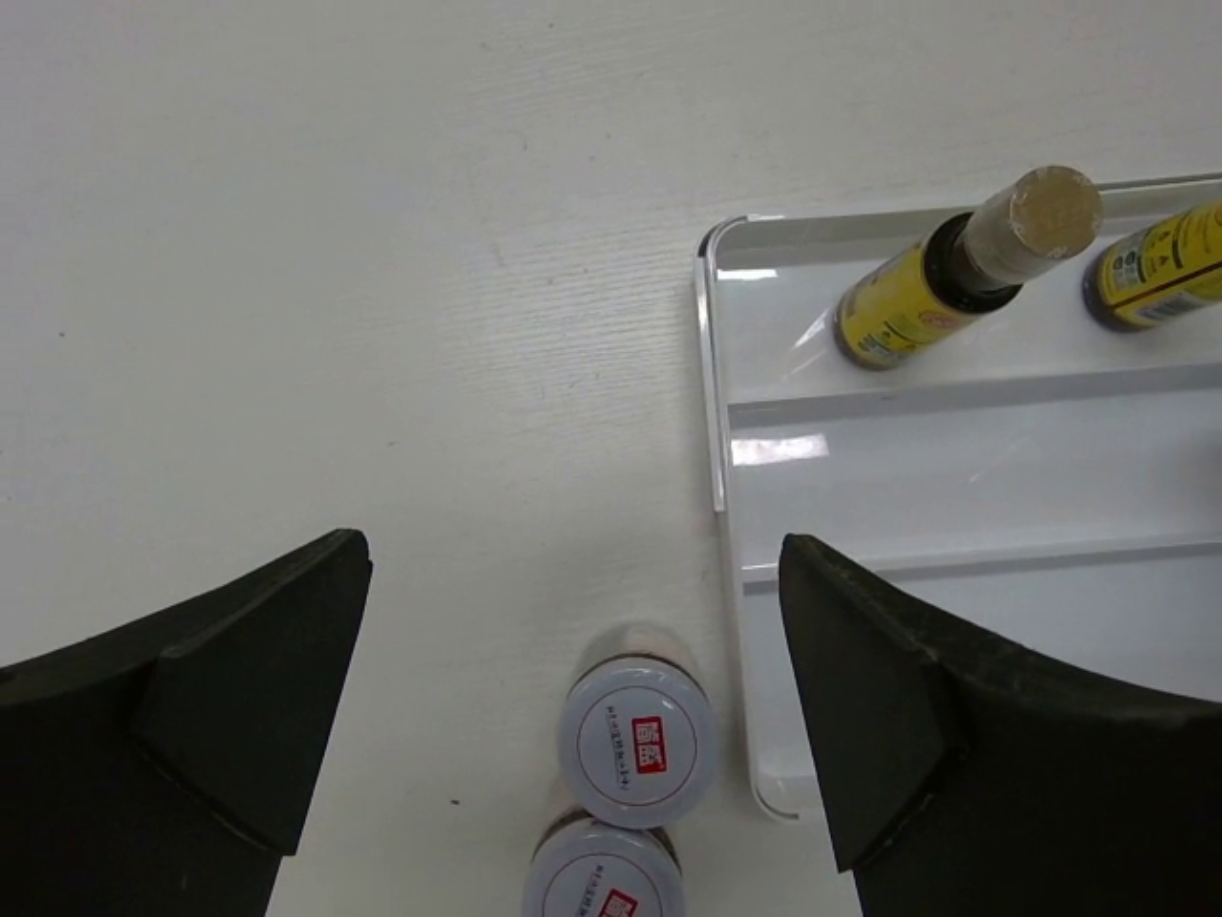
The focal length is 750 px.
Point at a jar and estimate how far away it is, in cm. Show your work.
Location: (638, 725)
Endpoints: (560, 725), (716, 725)
Size in pixels = 716 - 560 = 156 px
Actual size ~ 5.8 cm
Distance from the camera = focal length * actual size / size in pixels = 750 * 5.8 / 156 = 27.9 cm
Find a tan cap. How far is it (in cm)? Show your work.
Location: (1045, 218)
Endpoints: (1009, 187), (1059, 262)
Size in pixels = sqrt((1059 - 1009)**2 + (262 - 187)**2) = 90 px
Actual size ~ 2.6 cm
Distance from the camera = focal length * actual size / size in pixels = 750 * 2.6 / 90 = 21.7 cm
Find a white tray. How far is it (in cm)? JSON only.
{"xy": [1024, 476], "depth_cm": 36.3}
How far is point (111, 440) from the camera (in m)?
0.393
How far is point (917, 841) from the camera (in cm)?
8.4
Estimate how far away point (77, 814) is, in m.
0.070
